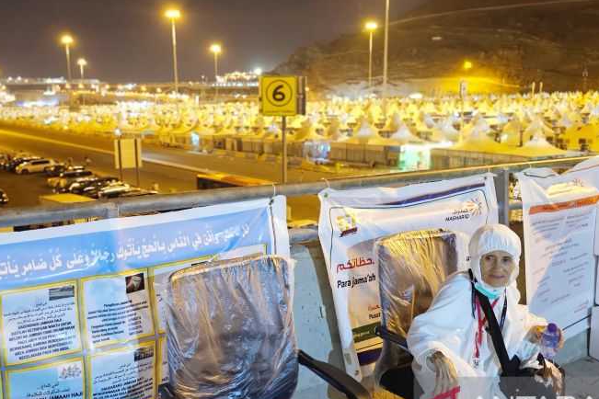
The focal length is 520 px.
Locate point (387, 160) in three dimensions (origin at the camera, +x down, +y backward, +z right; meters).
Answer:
(-2.18, -29.22, 4.92)

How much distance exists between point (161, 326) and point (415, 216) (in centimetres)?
200

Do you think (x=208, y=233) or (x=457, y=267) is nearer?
(x=208, y=233)

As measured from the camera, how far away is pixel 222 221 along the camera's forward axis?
3.05 meters

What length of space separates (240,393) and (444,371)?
1.03 m

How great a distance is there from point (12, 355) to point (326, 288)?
6.16 ft

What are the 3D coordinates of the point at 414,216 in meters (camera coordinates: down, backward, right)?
(0.13, -3.88, 0.85)

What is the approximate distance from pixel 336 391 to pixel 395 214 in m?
1.29

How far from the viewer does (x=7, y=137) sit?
67305mm

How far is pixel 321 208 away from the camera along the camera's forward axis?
3465 millimetres

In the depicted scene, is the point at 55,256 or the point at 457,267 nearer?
the point at 55,256

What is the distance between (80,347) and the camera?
8.53 feet

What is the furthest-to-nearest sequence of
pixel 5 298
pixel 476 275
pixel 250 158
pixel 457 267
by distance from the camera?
1. pixel 250 158
2. pixel 457 267
3. pixel 476 275
4. pixel 5 298

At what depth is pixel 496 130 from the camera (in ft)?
140

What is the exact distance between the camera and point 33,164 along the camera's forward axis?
121ft

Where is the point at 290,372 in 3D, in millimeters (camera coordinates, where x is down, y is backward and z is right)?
(911, -2764, -48)

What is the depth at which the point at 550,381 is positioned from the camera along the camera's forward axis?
3.00 metres

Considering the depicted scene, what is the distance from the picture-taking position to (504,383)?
303 cm

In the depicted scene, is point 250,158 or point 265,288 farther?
point 250,158

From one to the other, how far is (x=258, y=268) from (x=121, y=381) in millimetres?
928

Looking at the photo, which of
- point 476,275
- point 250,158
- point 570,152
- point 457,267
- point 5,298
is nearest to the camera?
point 5,298

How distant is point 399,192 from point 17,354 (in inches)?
101

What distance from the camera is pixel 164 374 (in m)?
2.87
